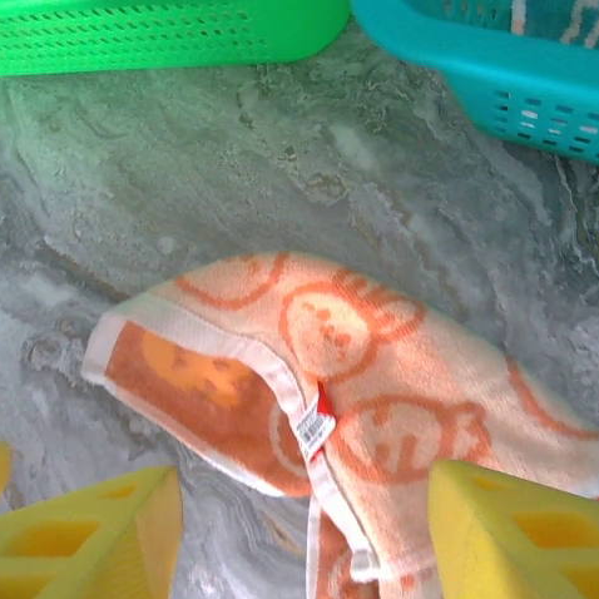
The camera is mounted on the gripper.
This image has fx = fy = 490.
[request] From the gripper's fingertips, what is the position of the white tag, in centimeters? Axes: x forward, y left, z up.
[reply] (11.5, -0.6, -1.8)
